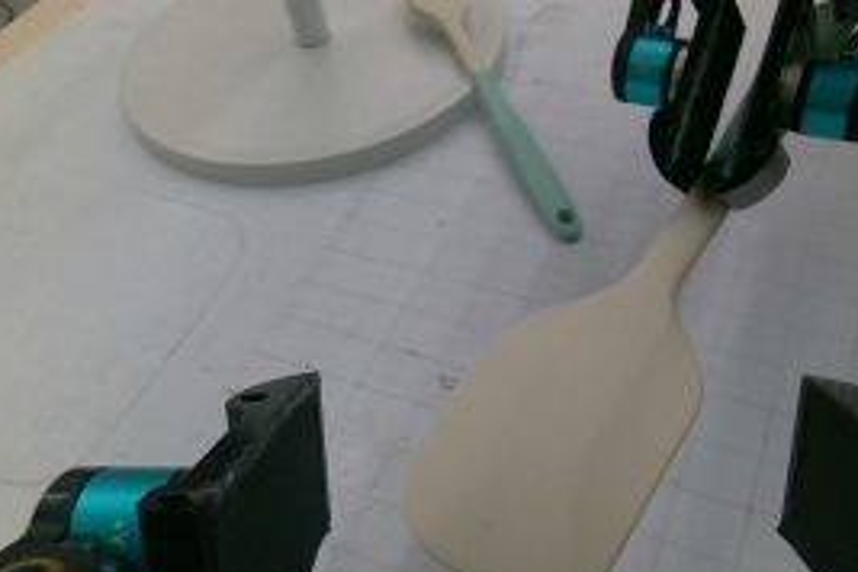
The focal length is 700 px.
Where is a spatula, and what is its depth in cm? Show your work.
Pixel: (567, 416)
Opposite edges: (503, 337), (683, 438)
Size in pixels = sqrt((683 - 503)^2 + (438 - 337)^2) = 206 px
Real size: about 3.9 cm
Depth = focal length * real size / size in pixels = 700 * 3.9 / 206 = 13.3 cm
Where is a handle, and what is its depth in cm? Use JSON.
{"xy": [531, 168], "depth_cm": 30.5}
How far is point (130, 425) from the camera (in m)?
0.259
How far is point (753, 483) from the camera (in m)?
0.227
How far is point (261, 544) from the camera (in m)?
0.081
